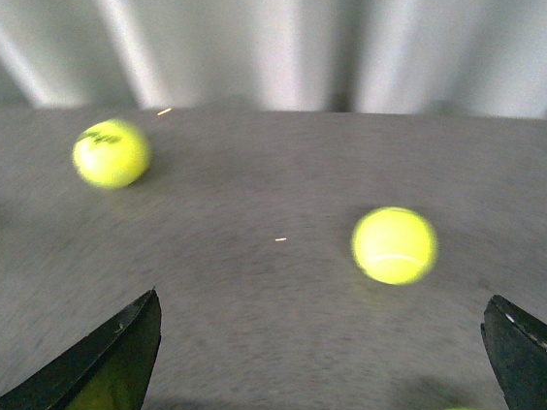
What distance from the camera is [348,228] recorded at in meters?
0.39

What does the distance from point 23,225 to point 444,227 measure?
43.8 cm

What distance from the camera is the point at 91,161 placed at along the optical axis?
38.7cm

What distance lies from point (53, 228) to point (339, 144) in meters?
0.33

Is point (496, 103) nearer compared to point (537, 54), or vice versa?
point (537, 54)

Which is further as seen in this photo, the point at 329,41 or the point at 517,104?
the point at 517,104

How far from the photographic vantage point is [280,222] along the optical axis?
15.57 inches

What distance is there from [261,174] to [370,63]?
17.9 cm

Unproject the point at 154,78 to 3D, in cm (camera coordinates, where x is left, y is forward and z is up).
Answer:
(13.7, 45.2, 14.6)

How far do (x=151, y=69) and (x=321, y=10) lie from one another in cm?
19.6

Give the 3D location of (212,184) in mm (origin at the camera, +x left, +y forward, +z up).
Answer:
(67, 429, 22)

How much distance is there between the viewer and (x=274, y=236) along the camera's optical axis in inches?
15.19

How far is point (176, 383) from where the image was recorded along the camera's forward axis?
312 mm

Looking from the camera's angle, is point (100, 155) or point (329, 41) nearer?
point (100, 155)

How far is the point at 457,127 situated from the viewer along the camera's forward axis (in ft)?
1.51

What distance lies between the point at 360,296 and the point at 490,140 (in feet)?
0.85

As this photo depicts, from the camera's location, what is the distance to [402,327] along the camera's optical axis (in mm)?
325

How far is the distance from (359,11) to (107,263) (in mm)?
368

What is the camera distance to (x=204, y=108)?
19.91 inches

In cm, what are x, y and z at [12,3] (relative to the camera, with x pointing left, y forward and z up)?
(26.6, 40.4, 20.5)

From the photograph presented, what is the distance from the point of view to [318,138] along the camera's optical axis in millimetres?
462

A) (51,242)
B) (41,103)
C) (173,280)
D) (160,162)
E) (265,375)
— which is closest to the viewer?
(265,375)

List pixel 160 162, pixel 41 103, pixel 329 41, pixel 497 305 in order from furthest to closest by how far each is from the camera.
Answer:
pixel 41 103 > pixel 160 162 > pixel 329 41 > pixel 497 305
